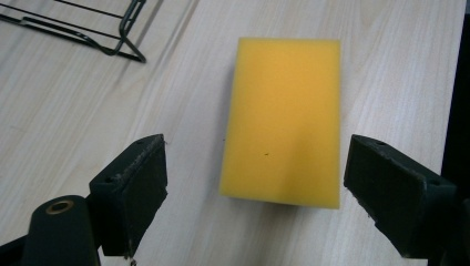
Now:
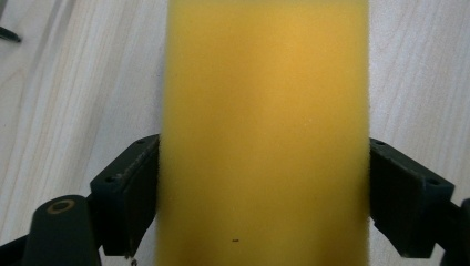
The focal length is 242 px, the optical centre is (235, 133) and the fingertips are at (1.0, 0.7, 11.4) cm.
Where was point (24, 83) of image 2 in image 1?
[145, 84]
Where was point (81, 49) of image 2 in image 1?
[179, 66]
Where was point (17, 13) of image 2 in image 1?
[146, 48]
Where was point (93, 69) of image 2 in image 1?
[185, 77]
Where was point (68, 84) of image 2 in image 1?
[169, 86]
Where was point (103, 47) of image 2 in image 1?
[192, 66]
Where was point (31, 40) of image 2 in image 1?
[152, 62]
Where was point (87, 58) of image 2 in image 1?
[182, 70]
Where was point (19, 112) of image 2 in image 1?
[139, 101]
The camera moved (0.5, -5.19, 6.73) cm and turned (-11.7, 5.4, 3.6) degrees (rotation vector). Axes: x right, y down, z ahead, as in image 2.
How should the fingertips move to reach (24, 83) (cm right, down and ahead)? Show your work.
Same point in image 1: (145, 84)
Lens distortion: small
Without the rotation = (145, 84) rotated by (11.7, -5.4, -3.6) degrees = (106, 33)
Parallax in x = 106 − 24 = 82 px
Pixels from centre = 106 − 235 = -129 px
Depth = (focal length × move right − pixels from centre × move ahead) ÷ parallax = (242 × 0.5 − (-129) × 6.73) ÷ 82 = (121 − (-868.17)) ÷ 82 = 989.17 ÷ 82 = 12.1 cm
Right of the camera ≈ -10.7 cm
Down from the camera ≈ -2.5 cm
From the fingertips = (right, down, depth) − fingertips = (-10.7, -2.5, 12.1) − (1.0, 0.7, 11.4) = (-11.7, -3.2, 0.7) cm
Would closing now pinch that exact spot? no
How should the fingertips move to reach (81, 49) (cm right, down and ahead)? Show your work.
Same point in image 1: (179, 66)
Lens distortion: small
Without the rotation = (179, 66) rotated by (11.7, -5.4, -3.6) degrees = (142, 11)
Parallax in x = 142 − 81 = 61 px
Pixels from centre = 142 − 235 = -93 px
Depth = (focal length × move right − pixels from centre × move ahead) ÷ parallax = (242 × 0.5 − (-93) × 6.73) ÷ 61 = (121 − (-625.89)) ÷ 61 = 746.89 ÷ 61 = 12.2 cm
Right of the camera ≈ -7.9 cm
Down from the camera ≈ -4.3 cm
From the fingertips = (right, down, depth) − fingertips = (-7.9, -4.3, 12.2) − (1.0, 0.7, 11.4) = (-8.9, -5.0, 0.8) cm
Would closing now pinch that exact spot? no
